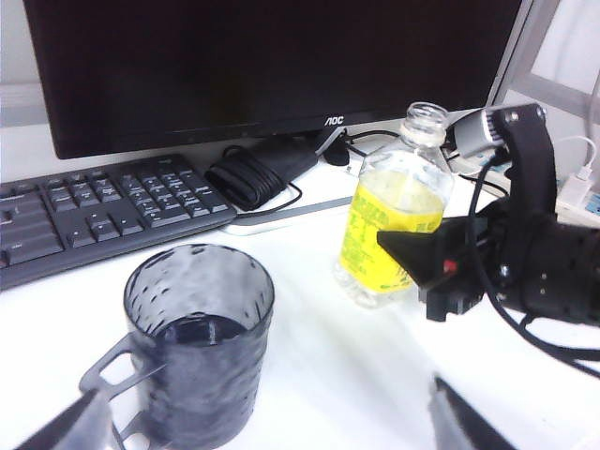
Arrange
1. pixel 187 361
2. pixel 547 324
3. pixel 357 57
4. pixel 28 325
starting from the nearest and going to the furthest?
pixel 187 361
pixel 28 325
pixel 547 324
pixel 357 57

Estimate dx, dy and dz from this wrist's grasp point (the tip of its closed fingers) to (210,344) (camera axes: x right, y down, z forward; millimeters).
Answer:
(-35, 16, 101)

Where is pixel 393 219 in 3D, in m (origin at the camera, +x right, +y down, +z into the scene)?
(0.061, -0.005, 0.305)

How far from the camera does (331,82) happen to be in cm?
43.5

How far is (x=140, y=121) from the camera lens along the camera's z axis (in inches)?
14.03

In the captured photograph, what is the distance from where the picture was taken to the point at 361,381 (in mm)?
303

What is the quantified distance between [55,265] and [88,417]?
11.25 inches

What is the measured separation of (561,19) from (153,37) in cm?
66.1

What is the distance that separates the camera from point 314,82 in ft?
1.392

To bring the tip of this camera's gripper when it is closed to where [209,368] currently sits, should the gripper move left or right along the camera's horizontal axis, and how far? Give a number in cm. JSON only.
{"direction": "left", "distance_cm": 3.8}

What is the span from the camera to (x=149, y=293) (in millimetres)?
242

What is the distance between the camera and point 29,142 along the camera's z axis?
0.393 m

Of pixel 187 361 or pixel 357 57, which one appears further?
pixel 357 57

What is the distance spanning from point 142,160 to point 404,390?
0.343 metres

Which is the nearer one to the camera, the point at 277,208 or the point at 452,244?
the point at 452,244

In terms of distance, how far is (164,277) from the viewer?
24.8cm

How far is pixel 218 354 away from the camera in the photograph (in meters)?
0.199

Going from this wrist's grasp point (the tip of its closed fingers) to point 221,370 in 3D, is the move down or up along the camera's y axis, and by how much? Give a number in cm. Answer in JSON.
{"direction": "down", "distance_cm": 3.3}

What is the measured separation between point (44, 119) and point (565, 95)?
0.743 m

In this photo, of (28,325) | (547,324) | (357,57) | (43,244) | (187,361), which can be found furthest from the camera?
(357,57)

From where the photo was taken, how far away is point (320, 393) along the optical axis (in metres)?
0.290

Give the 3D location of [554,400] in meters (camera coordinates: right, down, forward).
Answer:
(0.181, 0.129, 0.314)

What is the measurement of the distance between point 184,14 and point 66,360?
0.858 feet

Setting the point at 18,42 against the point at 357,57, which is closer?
the point at 18,42

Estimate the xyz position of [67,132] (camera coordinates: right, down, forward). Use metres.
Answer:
(-0.187, -0.073, 0.333)

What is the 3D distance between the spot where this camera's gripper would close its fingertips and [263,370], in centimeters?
21.4

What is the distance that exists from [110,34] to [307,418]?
299mm
